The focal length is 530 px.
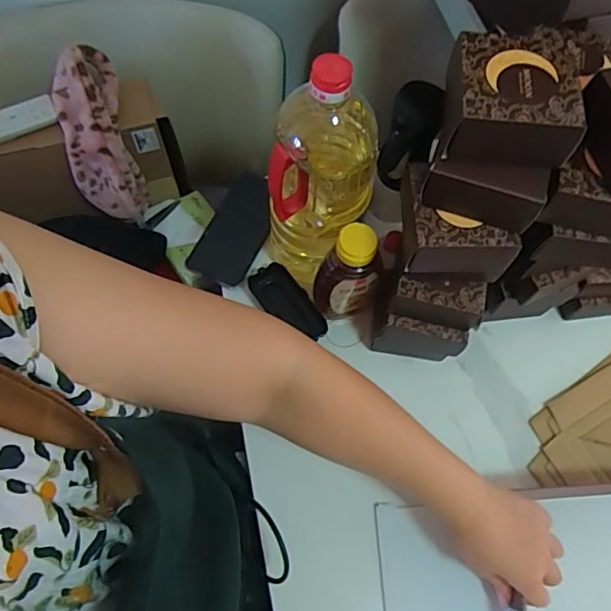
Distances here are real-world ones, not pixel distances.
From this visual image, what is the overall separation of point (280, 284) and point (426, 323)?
0.643 feet

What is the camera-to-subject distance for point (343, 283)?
557 mm

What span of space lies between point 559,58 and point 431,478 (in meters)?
0.34

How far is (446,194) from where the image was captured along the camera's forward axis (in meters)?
0.44

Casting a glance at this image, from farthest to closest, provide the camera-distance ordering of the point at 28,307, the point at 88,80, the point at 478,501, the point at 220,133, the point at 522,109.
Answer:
1. the point at 220,133
2. the point at 88,80
3. the point at 478,501
4. the point at 522,109
5. the point at 28,307

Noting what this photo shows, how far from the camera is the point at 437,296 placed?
20.44 inches

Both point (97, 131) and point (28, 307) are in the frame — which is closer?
point (28, 307)

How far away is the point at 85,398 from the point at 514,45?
0.39m

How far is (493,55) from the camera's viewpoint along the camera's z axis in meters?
0.40

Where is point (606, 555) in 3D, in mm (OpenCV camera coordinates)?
(302, 251, 532)

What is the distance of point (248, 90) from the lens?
2.644ft

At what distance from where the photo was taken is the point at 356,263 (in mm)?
525

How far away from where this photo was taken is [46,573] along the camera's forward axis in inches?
10.33

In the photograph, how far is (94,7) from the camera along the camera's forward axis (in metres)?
0.71

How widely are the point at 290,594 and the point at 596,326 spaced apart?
1.577 feet

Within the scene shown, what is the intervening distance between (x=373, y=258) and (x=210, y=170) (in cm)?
49.7

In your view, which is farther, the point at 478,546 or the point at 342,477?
the point at 342,477

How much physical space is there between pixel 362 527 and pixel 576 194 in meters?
0.39

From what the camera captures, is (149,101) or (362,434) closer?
(362,434)

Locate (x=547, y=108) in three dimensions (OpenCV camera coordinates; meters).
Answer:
(0.171, -0.139, 0.375)

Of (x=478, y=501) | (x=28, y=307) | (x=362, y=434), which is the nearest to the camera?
(x=28, y=307)

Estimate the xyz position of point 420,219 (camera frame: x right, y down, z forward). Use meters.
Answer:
(0.097, -0.072, 0.447)

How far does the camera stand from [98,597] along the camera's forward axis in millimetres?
294
